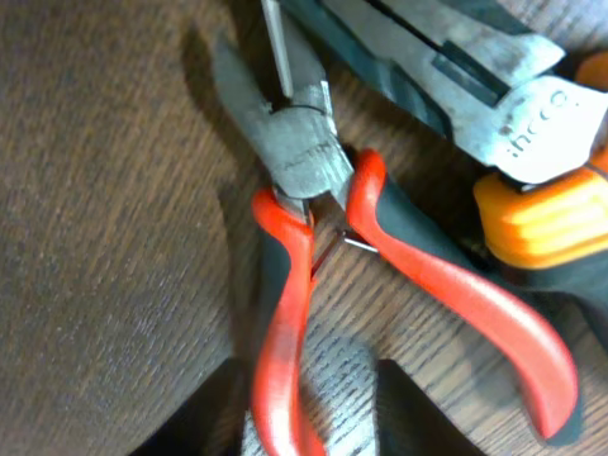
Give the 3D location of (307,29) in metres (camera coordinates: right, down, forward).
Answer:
(0.001, -0.031, 0.063)

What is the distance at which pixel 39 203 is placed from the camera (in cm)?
8.5

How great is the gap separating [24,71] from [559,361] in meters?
0.12

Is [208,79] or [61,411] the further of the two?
[61,411]

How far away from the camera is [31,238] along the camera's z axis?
0.292 feet

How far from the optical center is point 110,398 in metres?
0.11

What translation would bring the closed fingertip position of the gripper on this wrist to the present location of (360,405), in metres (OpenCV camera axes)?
(0.014, 0.011, 0.011)

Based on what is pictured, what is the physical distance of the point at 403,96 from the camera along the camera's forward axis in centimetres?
6.0

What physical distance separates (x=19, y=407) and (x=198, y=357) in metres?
0.06

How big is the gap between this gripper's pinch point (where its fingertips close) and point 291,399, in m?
0.007

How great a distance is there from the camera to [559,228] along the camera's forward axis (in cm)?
6.1

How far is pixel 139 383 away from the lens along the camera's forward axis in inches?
4.20

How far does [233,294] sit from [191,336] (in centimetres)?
1.7

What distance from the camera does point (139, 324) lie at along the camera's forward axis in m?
0.10

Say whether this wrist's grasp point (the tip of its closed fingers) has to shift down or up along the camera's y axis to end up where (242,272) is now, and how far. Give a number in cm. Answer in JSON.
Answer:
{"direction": "up", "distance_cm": 2.5}

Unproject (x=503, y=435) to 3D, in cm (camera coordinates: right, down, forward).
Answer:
(5.3, 5.5, 10.8)

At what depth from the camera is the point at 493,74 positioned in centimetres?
5.7

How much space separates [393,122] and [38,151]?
6.9 cm

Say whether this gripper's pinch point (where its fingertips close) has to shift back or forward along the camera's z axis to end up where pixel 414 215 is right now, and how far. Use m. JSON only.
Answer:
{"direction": "back", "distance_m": 0.020}

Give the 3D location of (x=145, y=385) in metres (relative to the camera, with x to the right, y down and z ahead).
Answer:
(-0.041, 0.041, 0.107)

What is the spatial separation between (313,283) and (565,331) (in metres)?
0.06

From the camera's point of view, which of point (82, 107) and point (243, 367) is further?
point (243, 367)

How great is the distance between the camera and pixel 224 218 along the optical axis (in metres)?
0.08

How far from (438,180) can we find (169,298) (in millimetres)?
64
